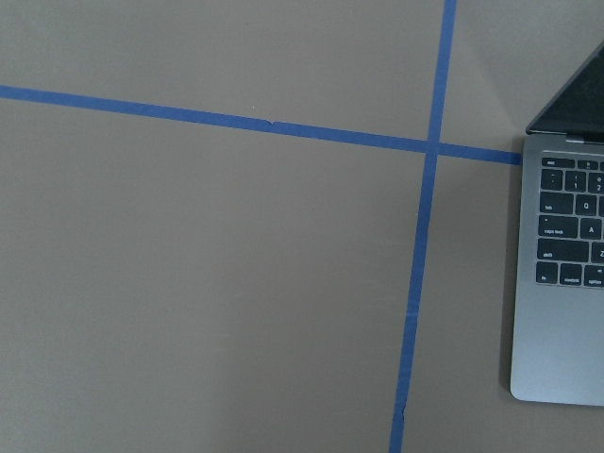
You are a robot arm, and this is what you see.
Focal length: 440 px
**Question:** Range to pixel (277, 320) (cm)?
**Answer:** 35.9cm

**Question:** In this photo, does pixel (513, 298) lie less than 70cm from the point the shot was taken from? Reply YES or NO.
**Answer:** YES

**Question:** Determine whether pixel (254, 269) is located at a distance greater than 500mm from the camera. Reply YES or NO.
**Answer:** NO

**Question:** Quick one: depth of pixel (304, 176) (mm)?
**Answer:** 361mm

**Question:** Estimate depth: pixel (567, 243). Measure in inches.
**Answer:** 13.8in

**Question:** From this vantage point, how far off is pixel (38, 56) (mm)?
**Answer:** 361mm

